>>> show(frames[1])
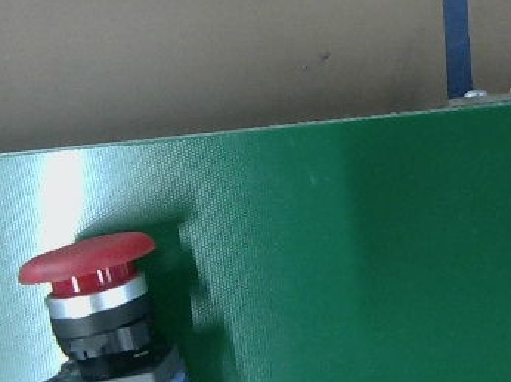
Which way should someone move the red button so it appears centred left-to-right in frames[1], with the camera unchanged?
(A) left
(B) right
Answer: (B) right
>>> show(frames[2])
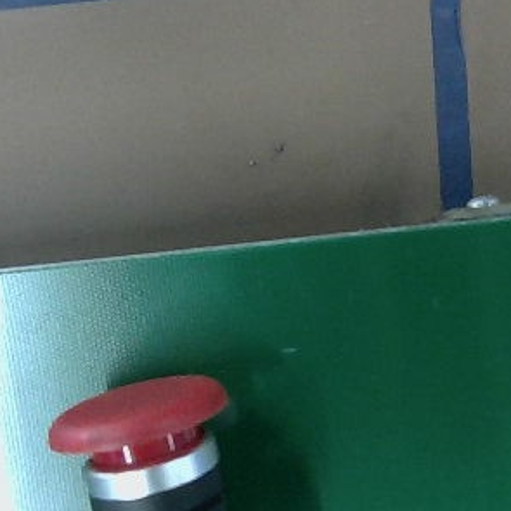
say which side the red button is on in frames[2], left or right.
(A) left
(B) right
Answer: (A) left
